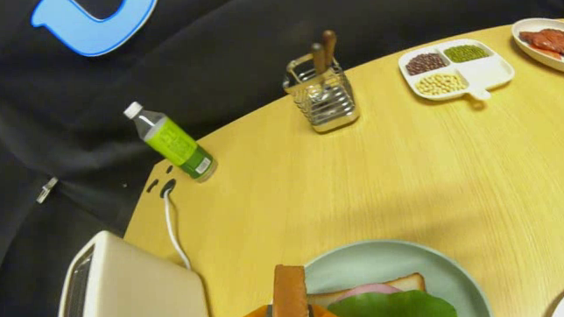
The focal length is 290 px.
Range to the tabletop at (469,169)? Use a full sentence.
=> The photo places the tabletop at (469,169) at a depth of 24.9 centimetres.
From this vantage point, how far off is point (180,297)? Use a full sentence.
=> From the viewpoint of this photo, point (180,297) is 26.0 centimetres away.
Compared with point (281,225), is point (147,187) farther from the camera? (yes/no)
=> yes
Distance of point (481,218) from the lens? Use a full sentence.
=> The photo places point (481,218) at a depth of 20.9 centimetres.
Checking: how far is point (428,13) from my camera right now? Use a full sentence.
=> From where the picture was taken, point (428,13) is about 44.8 centimetres away.
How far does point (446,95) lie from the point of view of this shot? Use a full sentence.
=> Point (446,95) has a depth from the camera of 31.5 centimetres.
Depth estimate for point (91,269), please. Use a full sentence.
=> Measured from the camera, point (91,269) is 20.2 centimetres away.
